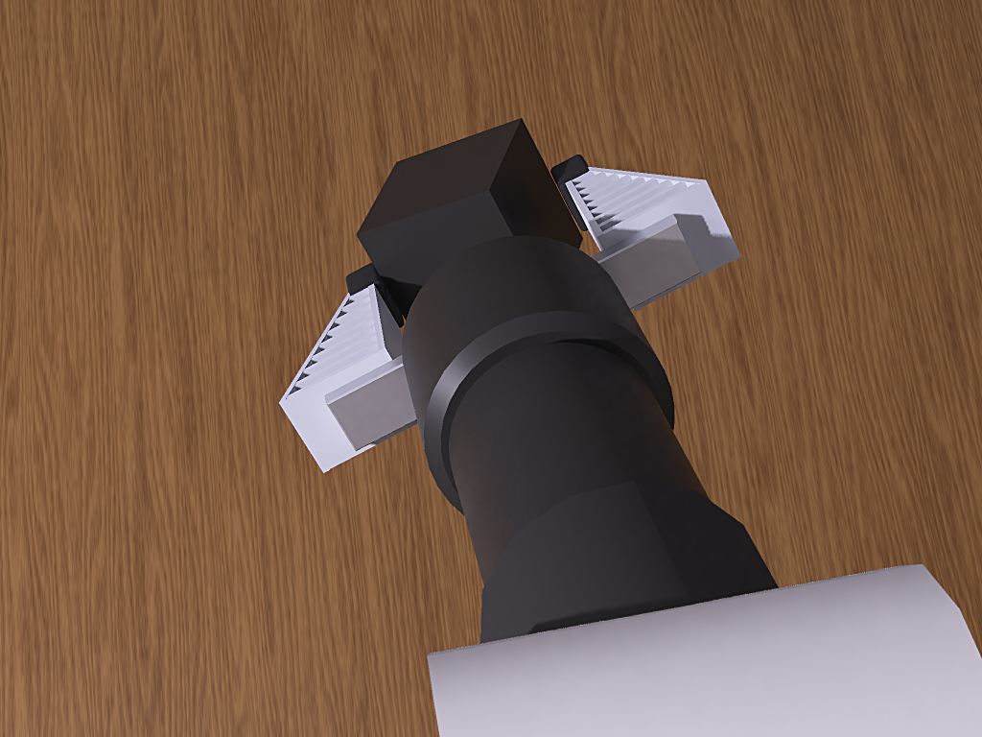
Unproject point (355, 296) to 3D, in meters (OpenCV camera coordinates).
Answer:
(-0.041, -0.022, 0.538)

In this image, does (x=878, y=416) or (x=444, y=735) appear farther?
(x=878, y=416)

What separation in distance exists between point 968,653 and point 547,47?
151.5 cm

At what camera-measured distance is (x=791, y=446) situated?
1.594 meters

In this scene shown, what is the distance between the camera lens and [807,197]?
1683 millimetres

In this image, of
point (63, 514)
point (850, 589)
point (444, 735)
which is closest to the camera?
point (444, 735)

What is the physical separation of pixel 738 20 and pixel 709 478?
1.571ft

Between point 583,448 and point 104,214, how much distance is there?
4.538 feet

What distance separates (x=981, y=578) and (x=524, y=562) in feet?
4.233

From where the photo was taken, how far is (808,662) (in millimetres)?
275

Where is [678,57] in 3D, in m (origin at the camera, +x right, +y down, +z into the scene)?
(0.185, -0.308, 1.739)

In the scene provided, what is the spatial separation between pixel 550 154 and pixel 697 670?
1450mm

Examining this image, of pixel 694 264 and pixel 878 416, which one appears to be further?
pixel 878 416

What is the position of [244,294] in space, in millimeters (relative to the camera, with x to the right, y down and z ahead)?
(-232, -70, 1655)

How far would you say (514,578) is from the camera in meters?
0.341

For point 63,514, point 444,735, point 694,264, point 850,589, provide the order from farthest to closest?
point 63,514, point 694,264, point 850,589, point 444,735

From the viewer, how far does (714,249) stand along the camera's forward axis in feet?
1.604

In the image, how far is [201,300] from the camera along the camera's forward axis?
1.653 m

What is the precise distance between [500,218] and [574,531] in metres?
0.200

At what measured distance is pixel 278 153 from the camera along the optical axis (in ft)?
5.602

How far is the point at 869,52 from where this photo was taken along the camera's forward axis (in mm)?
1738

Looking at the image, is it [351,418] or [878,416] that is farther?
[878,416]

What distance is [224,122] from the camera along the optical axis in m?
1.720
